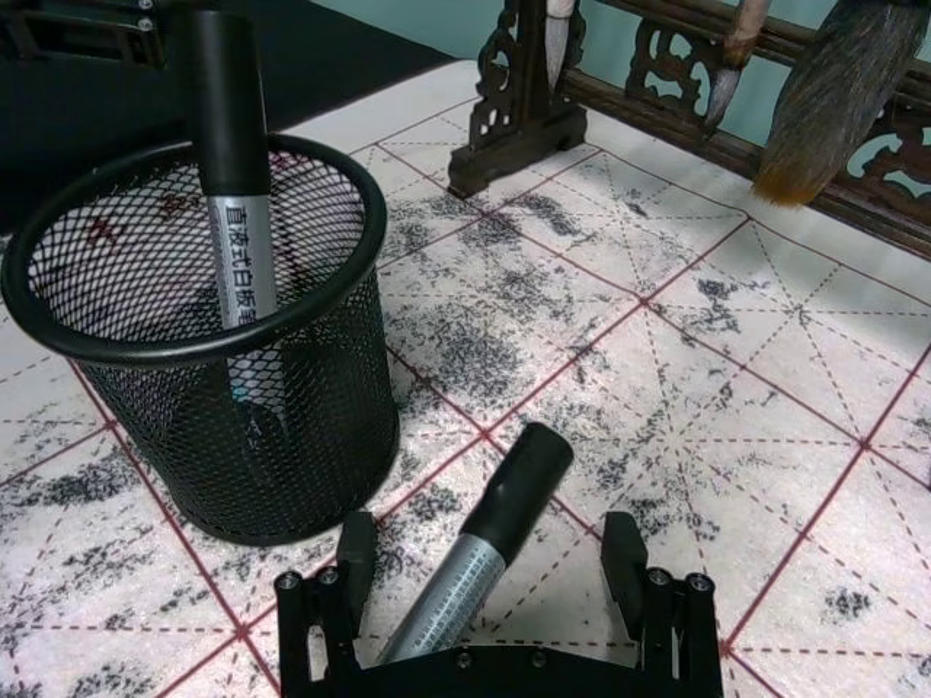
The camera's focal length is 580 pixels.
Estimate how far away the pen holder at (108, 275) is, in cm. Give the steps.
True span: about 12.6 cm
Opposite edges: (117, 161), (386, 471)
Span in pixels = sqrt((386 - 117)^2 + (471 - 161)^2) = 410 px
Distance = focal length * true span / span in pixels = 580 * 12.6 / 410 = 17.8 cm
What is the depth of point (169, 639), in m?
0.17
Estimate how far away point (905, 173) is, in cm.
20.3
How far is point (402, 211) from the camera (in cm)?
30.9
